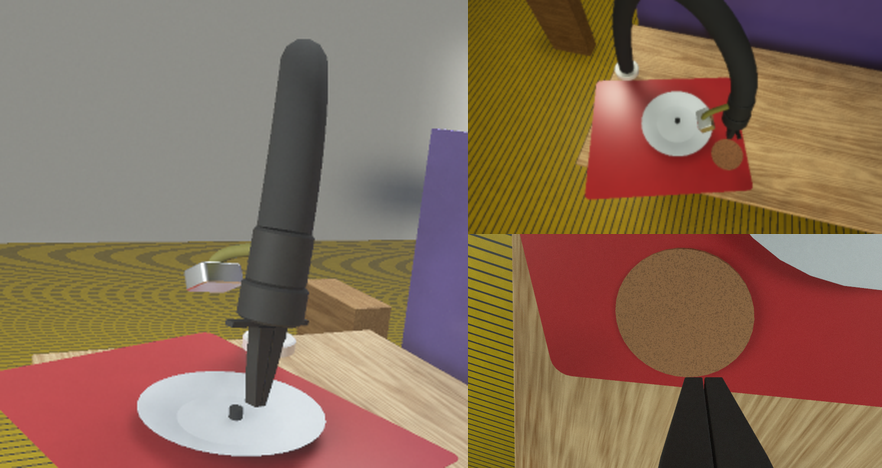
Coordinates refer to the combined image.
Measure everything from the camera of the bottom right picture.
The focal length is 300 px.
Q1. distance from camera to the coaster at pixel (x=684, y=312)?
1: 2.8 inches
2: 8.6 inches
3: 1.6 inches
4: 4.9 inches
A1. 2: 8.6 inches

Q2. the spot at pixel (x=500, y=401) further from lens than the spot at pixel (x=614, y=352)
1: Yes
2: No
A2. 1: Yes

Q3. How much extra depth does the spot at pixel (x=533, y=305) have over the spot at pixel (x=796, y=240)?
1: 1.6 inches
2: 2.6 inches
A3. 2: 2.6 inches

Q4. What's the z-distance of the spot at pixel (x=622, y=264) from the camera?
1: 8.3 inches
2: 15.1 inches
3: 4.5 inches
A4. 1: 8.3 inches

Q5. What's the z-distance of the spot at pixel (x=822, y=324) from the camera?
1: 13.4 inches
2: 5.2 inches
3: 8.3 inches
A5. 3: 8.3 inches

